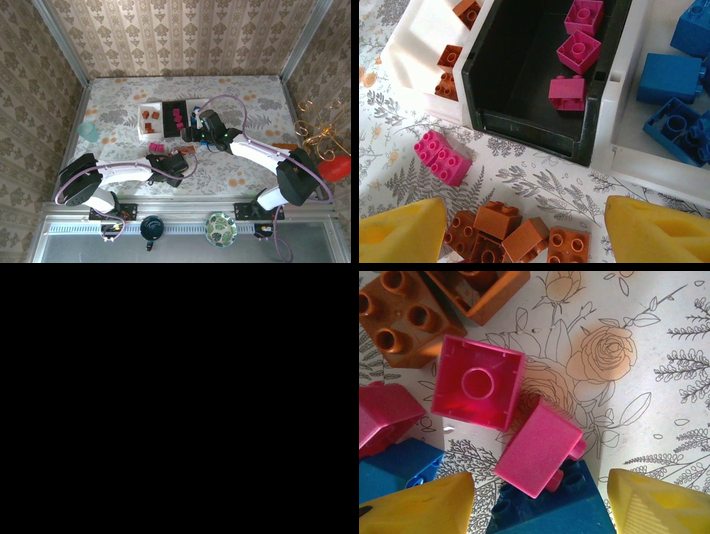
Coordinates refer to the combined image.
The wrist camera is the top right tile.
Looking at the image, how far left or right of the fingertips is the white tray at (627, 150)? Right: 7.4cm
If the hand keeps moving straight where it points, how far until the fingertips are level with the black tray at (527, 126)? About 11.0cm
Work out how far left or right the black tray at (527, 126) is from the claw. Right: 0.4cm
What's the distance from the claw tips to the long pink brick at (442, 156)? About 18.4cm
